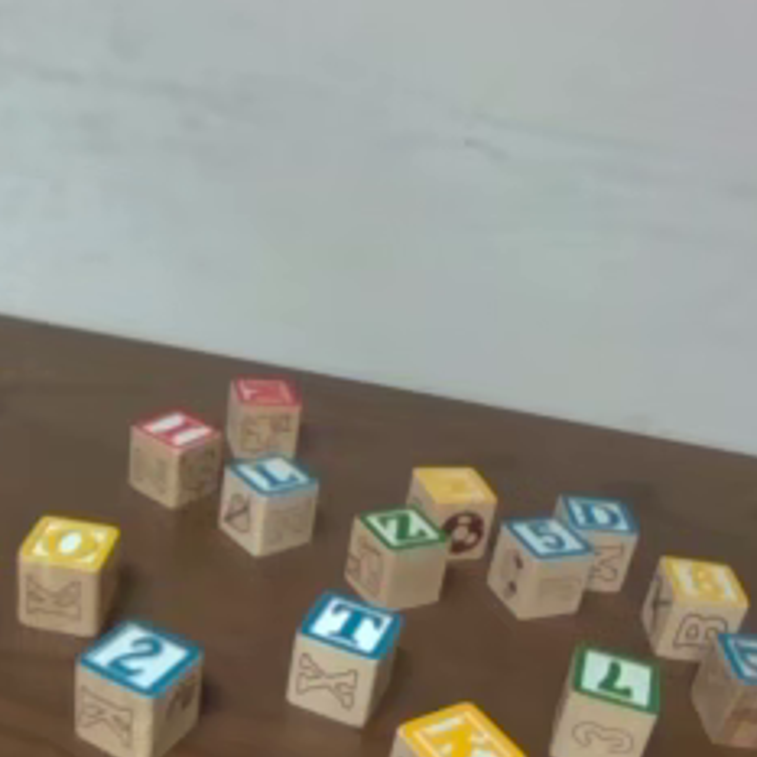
**Question:** Hit the yellow block at [69, 544] sideways toward the farthest side edge of the frame. Which way is that, right or left?
A: left B: right
**Answer:** B

**Question:** If the box drawn around the cube at [342, 657] is expanded until it covers the yellow block at [69, 544] too, which vertical edge of the box stays where it was, the left or right one?
A: right B: left
**Answer:** A

